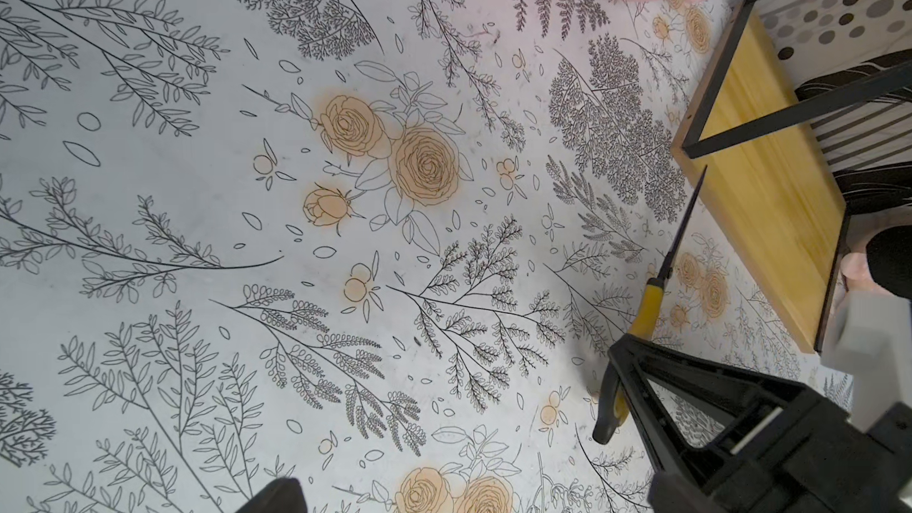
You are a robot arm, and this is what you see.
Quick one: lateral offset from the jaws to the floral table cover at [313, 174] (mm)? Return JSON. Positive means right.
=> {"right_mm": -70}
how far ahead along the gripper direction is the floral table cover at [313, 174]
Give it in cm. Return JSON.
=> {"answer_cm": 10.8}
